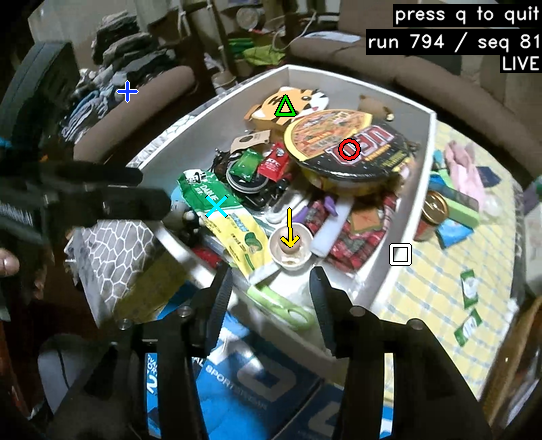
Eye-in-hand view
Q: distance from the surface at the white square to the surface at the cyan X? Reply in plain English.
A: Somewhere around 205 mm.
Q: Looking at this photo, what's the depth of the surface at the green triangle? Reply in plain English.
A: Roughly 339 mm from the viewpoint.
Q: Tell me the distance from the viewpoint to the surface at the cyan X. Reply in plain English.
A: I'd say 250 mm.
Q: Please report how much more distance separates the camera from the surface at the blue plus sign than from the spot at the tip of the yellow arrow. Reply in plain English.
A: Depth difference is 506 mm.
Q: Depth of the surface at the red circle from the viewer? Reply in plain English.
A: 225 mm, roughly.
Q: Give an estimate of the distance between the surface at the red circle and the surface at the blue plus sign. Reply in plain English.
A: It's about 1092 mm.
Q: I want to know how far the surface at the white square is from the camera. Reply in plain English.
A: Roughly 146 mm from the viewpoint.
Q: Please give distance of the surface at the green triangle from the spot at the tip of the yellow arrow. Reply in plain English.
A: approx 265 mm
